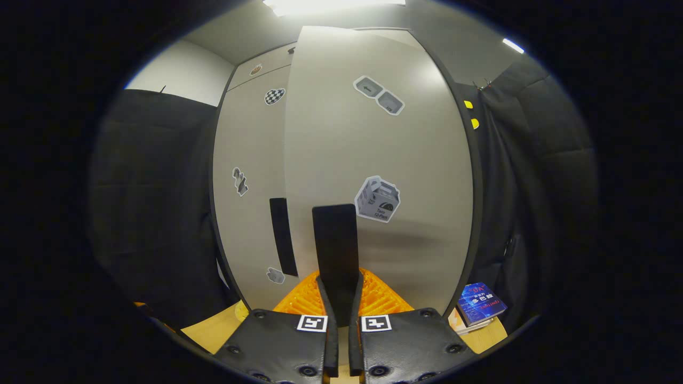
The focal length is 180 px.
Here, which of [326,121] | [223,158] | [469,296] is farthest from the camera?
[469,296]

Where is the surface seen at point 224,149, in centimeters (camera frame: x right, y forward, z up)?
(-26.2, 30.4, 11.6)

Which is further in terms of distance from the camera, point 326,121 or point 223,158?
point 223,158

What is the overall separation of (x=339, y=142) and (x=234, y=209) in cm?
26.7

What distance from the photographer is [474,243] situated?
8.05 inches

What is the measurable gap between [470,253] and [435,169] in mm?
168

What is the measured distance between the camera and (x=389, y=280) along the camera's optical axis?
0.678 feet

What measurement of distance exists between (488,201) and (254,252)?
40.65 inches

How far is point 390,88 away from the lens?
0.652 feet

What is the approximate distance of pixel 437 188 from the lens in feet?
0.660

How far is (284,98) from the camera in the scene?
0.872 ft

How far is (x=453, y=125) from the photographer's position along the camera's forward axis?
19.6 centimetres

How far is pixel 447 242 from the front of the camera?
0.668 ft

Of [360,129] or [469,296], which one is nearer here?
[360,129]

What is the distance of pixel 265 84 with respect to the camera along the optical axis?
27.5 centimetres

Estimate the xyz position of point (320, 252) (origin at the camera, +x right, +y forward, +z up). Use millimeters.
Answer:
(-17, 126, -50)

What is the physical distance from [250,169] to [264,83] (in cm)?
22.9

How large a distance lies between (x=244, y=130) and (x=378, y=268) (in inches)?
14.55

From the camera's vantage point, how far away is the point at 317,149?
0.648 ft

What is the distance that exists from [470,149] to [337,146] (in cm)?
19.6

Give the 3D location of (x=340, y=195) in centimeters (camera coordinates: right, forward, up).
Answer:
(-0.3, 19.7, 0.0)

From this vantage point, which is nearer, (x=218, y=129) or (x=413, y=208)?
(x=413, y=208)

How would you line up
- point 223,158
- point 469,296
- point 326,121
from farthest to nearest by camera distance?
point 469,296 → point 223,158 → point 326,121
